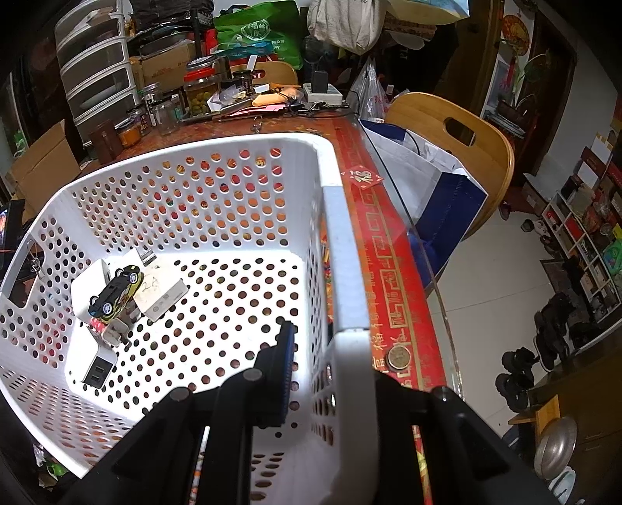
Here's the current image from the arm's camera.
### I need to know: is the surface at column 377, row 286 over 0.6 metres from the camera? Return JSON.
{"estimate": false}

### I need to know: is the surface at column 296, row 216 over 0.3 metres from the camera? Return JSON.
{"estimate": false}

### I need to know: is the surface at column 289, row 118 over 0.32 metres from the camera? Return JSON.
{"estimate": true}

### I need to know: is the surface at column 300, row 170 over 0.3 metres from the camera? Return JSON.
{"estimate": false}

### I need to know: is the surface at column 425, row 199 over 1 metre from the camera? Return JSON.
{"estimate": false}

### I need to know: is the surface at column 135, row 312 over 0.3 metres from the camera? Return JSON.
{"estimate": false}

